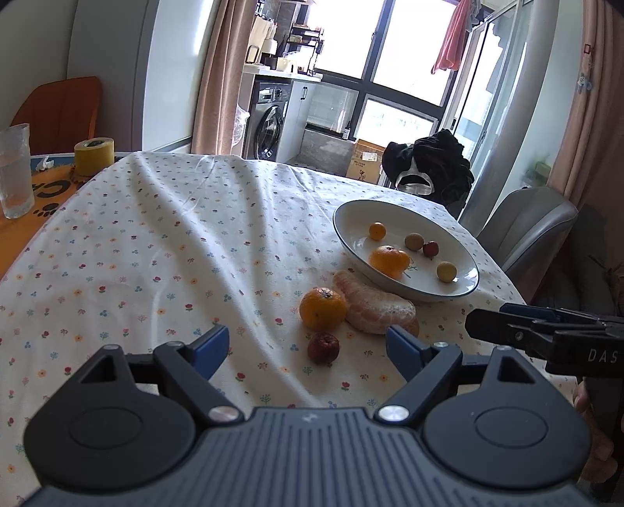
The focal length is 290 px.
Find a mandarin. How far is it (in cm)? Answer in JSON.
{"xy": [323, 308], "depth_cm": 23.7}
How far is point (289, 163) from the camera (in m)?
2.694
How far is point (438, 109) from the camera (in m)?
2.310
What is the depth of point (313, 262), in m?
0.332
